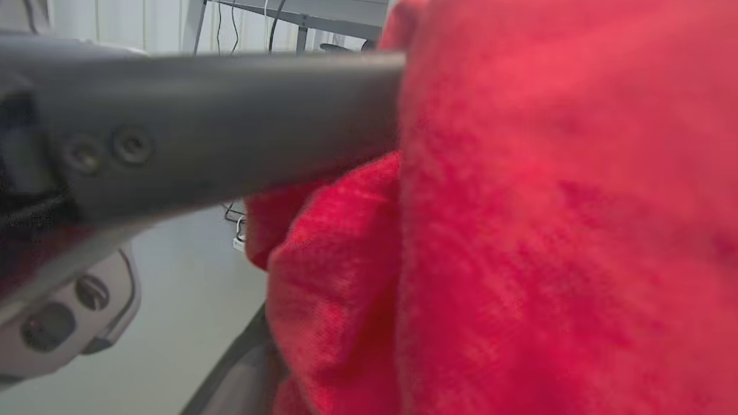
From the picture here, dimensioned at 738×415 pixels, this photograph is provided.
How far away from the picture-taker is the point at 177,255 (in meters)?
0.995

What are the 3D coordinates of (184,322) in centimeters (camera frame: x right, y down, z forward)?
(-39.5, 24.7, 78.2)

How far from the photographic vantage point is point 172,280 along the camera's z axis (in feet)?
2.942

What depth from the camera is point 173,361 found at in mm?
686

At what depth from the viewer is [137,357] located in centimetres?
67.7

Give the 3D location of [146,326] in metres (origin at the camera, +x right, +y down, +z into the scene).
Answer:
(-0.454, 0.243, 0.744)

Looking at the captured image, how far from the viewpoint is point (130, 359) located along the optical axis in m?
0.666

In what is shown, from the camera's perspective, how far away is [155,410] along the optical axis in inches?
23.33

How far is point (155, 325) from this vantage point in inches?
29.70

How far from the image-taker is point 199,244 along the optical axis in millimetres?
1069

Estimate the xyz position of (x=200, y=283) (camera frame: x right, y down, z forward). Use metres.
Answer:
(-0.420, 0.190, 0.913)

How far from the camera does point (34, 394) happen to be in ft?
1.839
